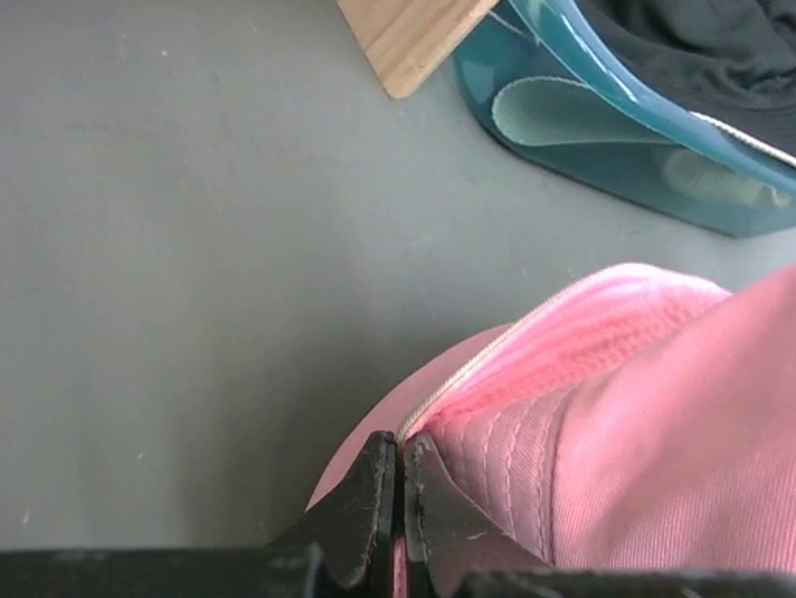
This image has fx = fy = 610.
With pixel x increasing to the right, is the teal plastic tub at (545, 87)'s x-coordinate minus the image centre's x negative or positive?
positive
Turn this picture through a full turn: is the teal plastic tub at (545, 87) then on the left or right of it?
right
